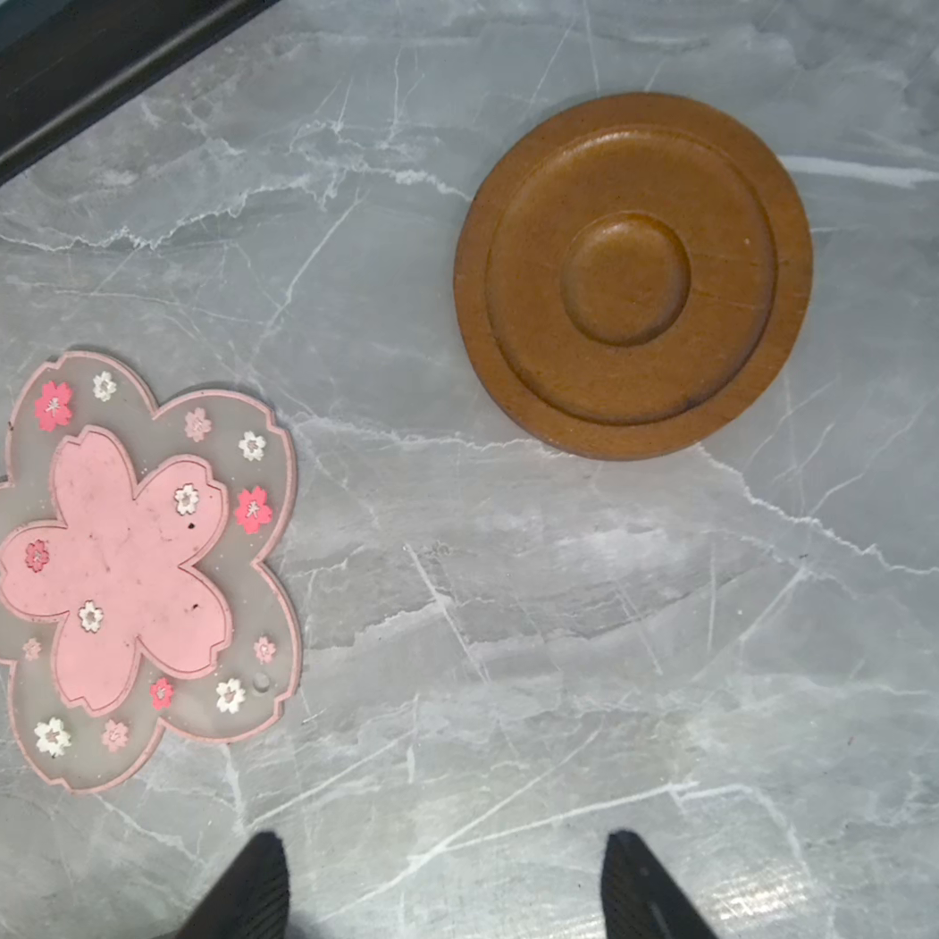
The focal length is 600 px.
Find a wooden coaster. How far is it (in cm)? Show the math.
Location: (633, 270)
Endpoints: (509, 152), (755, 398)
Size in pixels = √((755 - 509)² + (398 - 152)²) = 348 px
Actual size ≈ 10.9 cm
Distance = focal length × actual size / size in pixels = 600 × 10.9 / 348 = 18.8 cm
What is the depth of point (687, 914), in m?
0.074
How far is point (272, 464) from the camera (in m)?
0.218
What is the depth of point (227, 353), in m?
0.224
